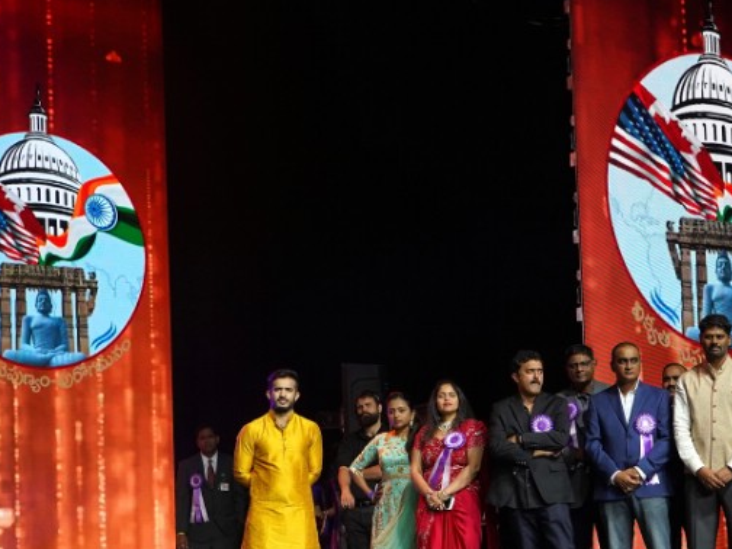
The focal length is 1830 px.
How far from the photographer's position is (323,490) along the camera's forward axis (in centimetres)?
1227

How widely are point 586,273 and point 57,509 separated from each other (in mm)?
3932

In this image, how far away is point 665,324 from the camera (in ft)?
29.8

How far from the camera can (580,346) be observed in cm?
866

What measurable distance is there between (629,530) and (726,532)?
520 millimetres

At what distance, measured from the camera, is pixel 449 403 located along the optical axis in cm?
860

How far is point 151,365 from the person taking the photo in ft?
37.8

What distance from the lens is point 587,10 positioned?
922 centimetres

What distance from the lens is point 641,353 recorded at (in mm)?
8985

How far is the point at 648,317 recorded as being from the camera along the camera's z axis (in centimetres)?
903

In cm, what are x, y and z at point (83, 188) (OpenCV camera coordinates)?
(-171, -52, 1141)

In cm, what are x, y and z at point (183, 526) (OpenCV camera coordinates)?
(-123, 170, 1244)

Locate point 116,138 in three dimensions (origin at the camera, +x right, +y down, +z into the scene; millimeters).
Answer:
(-1539, -839, 11638)

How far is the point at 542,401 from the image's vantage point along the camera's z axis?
8.74 m
